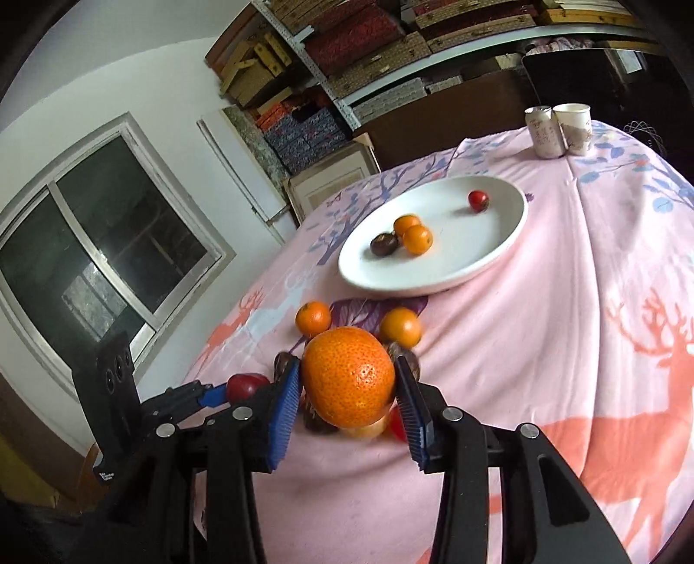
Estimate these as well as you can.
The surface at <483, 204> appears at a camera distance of 0.305 m.
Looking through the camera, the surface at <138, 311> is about 1.029 m away.
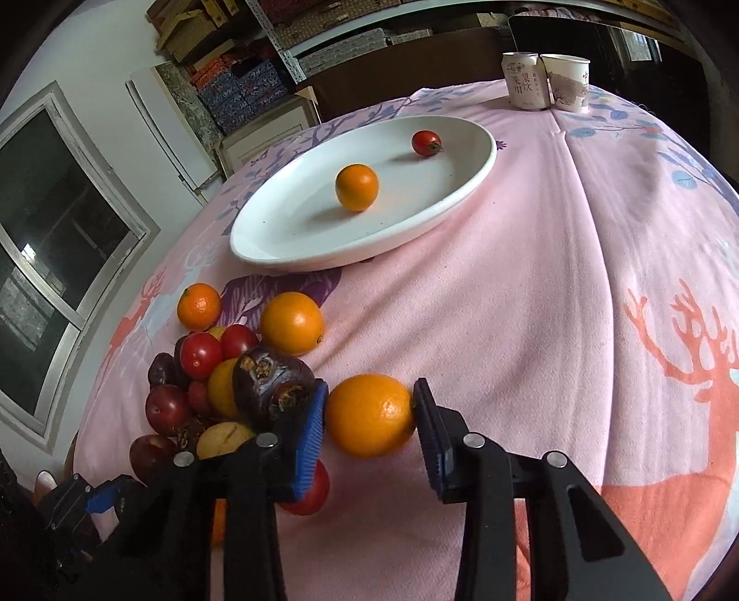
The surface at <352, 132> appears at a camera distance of 0.308 m.
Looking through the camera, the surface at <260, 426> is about 0.120 m away.
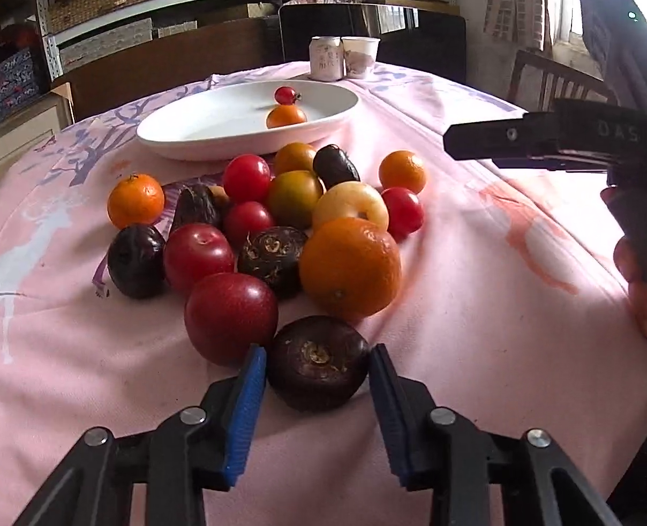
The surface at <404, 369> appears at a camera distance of 0.130 m.
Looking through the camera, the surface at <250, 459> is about 0.103 m away.
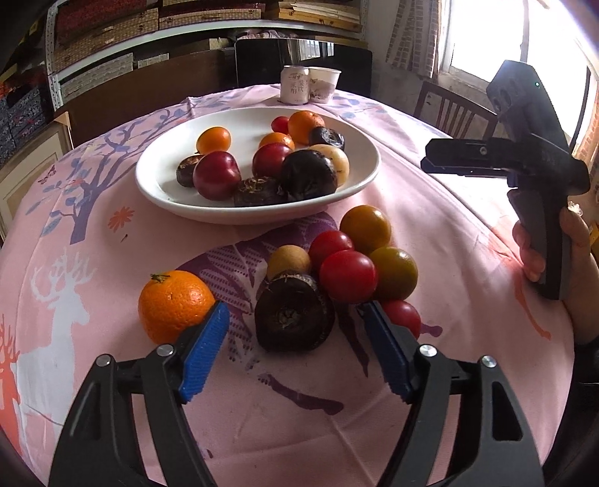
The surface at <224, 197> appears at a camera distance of 0.172 m.
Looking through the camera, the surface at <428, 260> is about 0.168 m away.
